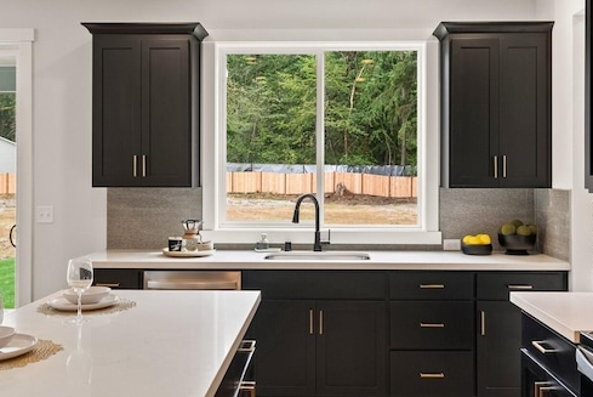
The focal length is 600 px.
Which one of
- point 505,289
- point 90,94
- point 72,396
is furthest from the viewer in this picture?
point 90,94

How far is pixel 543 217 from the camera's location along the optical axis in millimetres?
4000

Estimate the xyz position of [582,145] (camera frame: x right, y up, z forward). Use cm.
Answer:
(167, 31, 346)

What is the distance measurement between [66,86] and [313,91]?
174 cm

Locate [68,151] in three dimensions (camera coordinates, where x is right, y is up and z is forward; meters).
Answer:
(-1.60, 0.33, 4.23)

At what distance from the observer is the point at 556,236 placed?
3.79m

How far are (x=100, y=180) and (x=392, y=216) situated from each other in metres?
2.03

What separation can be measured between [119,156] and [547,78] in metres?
2.80

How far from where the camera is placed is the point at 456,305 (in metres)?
3.59

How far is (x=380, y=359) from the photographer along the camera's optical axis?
3.61 metres

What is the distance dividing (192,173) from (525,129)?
217 cm

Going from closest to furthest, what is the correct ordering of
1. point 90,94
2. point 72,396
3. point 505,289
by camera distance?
point 72,396
point 505,289
point 90,94

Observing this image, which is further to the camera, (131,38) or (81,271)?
(131,38)

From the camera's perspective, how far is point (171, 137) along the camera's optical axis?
3.90 m

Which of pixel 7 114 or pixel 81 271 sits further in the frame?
pixel 7 114

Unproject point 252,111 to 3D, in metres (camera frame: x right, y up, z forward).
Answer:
(-0.31, 0.63, 4.32)

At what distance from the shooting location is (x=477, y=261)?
362 centimetres

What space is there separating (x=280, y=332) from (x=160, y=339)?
189cm

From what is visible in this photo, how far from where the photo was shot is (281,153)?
434 cm

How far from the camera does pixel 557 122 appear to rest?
3.72m

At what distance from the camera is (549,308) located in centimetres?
230

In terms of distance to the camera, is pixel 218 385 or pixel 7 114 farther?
pixel 7 114

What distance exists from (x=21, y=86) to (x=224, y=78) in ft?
4.66
